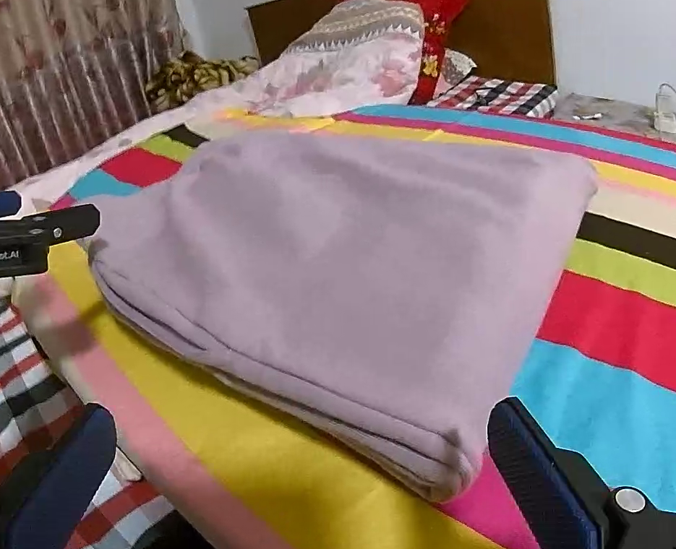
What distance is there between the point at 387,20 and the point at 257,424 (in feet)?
4.646

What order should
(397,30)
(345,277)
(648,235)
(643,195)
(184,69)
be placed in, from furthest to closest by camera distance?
(184,69), (397,30), (643,195), (648,235), (345,277)

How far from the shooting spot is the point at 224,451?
184 mm

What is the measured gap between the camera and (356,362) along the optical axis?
6.69 inches

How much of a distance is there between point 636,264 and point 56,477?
307 mm

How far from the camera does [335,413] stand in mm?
157

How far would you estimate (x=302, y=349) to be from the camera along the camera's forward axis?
181mm

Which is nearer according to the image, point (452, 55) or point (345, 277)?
point (345, 277)

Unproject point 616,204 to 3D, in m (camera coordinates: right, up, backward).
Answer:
(0.227, 0.057, -0.310)

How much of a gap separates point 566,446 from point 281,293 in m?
0.146

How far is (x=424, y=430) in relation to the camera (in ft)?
0.462

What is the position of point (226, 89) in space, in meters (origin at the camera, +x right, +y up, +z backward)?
(-0.417, 0.712, -1.579)

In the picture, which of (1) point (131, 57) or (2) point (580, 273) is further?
(1) point (131, 57)

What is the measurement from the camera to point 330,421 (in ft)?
0.533

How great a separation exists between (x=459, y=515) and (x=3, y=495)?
143mm

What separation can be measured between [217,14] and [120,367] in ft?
8.486

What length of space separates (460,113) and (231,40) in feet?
7.106

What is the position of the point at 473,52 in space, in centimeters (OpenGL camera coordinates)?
(53.3, 85.4, -152.5)

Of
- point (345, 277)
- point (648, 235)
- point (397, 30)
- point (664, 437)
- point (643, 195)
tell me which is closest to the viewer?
point (664, 437)

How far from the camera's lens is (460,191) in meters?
0.250

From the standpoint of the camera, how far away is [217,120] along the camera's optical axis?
70.8 cm

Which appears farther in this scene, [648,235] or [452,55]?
[452,55]

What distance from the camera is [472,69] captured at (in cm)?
155.4
